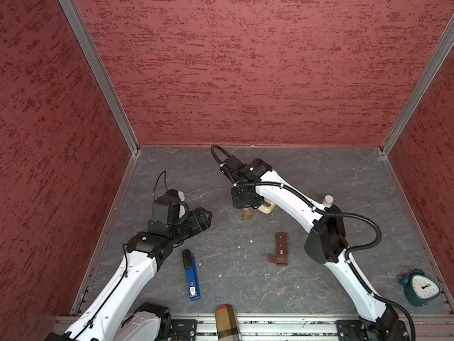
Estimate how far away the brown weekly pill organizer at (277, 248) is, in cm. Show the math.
Actual span ≈ 11.4 cm
Edges: (277, 232), (277, 265)
Apparent span = 265 - 232 = 33 px
Focal length ≈ 260 px
Depth = focal length * actual span / apparent span = 260 * 11.4 / 33 = 89.8 cm
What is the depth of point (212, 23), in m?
0.836
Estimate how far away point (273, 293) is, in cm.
83.2
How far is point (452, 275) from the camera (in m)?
0.875
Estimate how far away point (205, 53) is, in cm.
91.6
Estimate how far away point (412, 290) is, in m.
0.798
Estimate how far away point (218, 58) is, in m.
0.930
